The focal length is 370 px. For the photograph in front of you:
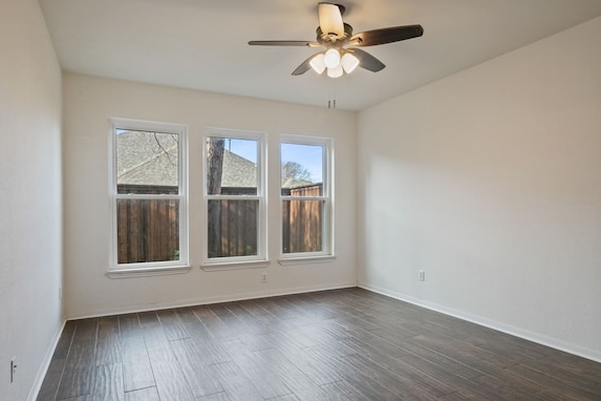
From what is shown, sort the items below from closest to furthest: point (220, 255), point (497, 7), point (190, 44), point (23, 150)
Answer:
point (23, 150) → point (497, 7) → point (190, 44) → point (220, 255)

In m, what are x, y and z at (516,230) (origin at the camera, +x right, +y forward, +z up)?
(2.00, 3.44, -0.28)

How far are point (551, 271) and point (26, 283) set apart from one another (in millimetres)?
3875

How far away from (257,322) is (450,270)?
7.10 ft

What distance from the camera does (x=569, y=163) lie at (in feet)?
10.0

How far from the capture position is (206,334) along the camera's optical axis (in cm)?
348

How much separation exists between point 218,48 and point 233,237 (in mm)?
2375

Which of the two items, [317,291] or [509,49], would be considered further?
[317,291]

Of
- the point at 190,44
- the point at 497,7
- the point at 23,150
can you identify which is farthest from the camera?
the point at 190,44

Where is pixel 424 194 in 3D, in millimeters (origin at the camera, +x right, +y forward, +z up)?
(1479, 4461, 67)

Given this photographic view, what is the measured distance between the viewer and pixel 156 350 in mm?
3113

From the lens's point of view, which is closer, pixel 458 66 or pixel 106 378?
pixel 106 378

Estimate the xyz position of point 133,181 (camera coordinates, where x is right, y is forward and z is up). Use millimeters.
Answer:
(-1949, 4415, 224)

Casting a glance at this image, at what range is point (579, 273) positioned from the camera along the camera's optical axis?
2.96 meters

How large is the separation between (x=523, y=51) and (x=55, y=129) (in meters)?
4.28

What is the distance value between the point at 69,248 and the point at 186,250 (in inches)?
47.3

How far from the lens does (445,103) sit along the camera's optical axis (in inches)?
165

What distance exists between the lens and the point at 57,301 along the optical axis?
11.2 feet

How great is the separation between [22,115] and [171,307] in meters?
2.80

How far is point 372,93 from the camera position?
4.75 m

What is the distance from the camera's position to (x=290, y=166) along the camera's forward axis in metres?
5.32

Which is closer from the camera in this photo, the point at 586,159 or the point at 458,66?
the point at 586,159

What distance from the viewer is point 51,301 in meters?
3.12
